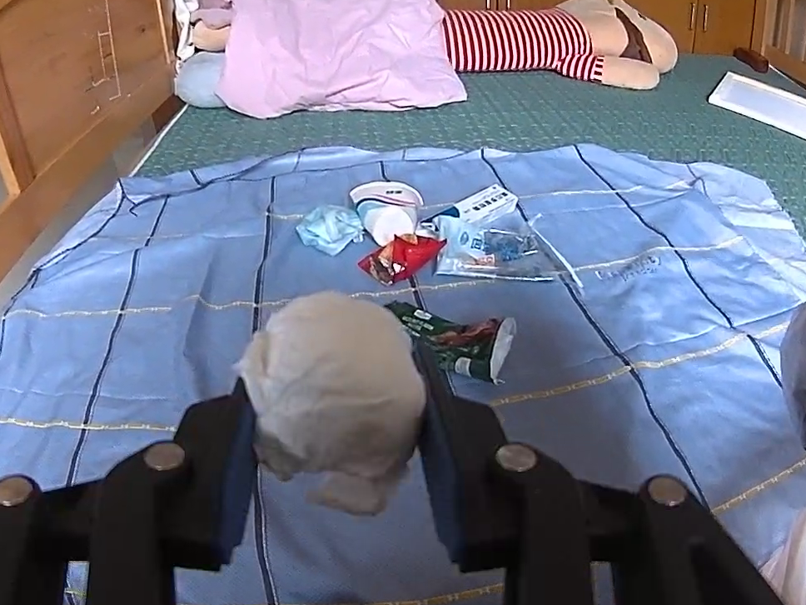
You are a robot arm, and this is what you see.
Compared with the crumpled white tissue ball, is the red wrapper @ (400, 258) farther from the camera or closer to it?
1: closer
2: farther
-> 2
Does the blue mask have a width below 5 cm?
1: Yes
2: No
-> 2
Hey, how would you shift the green wrapper @ (450, 340) so it ends up where the red wrapper @ (400, 258) is? Use the camera's left/right, up/down and forward/back.
1: left 3.0 cm; up 6.5 cm; forward 11.5 cm
2: left 3.0 cm; down 6.5 cm; forward 11.5 cm
3: right 3.0 cm; down 6.5 cm; forward 11.5 cm
4: right 3.0 cm; up 6.5 cm; forward 11.5 cm
-> 1
To be at the red wrapper @ (400, 258), must the striped plush toy go farther from the camera or closer to it?
1: closer
2: farther
-> 1
Where the white cup is the reference, is the striped plush toy right or left of it in the photo?
1: left
2: right
-> 2
